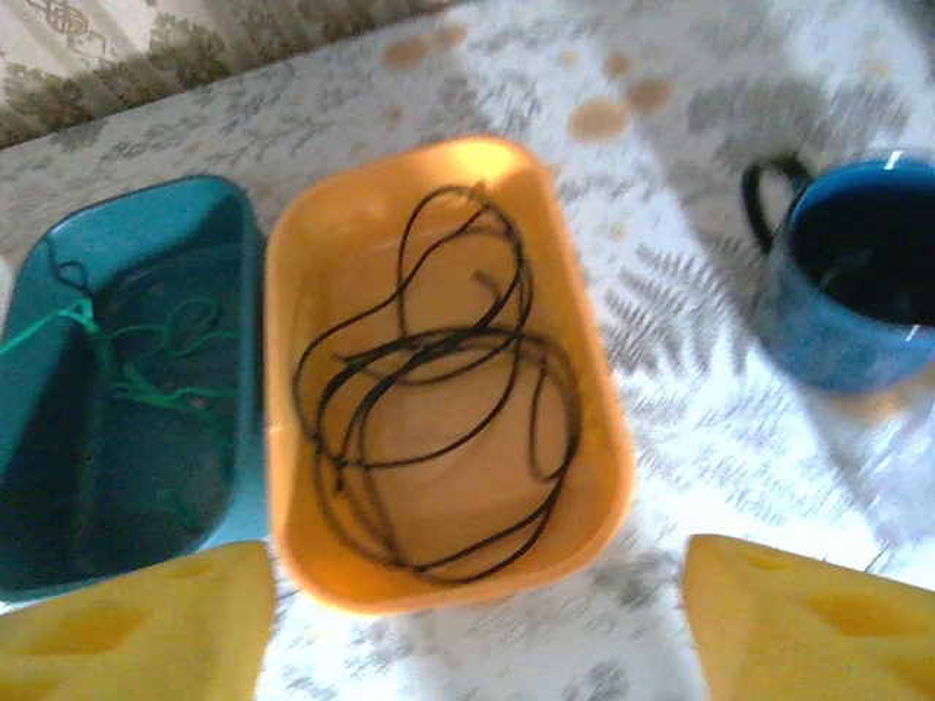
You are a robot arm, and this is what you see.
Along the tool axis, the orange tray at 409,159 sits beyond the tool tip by 28.3cm.
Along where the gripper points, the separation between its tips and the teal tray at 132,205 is 30.7cm.
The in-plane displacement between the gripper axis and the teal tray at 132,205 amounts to 22.1cm to the left and 0.1cm up.
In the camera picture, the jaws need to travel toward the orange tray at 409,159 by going up.
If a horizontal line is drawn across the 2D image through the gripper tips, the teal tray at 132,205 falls above it.
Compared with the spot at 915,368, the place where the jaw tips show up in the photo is lower.
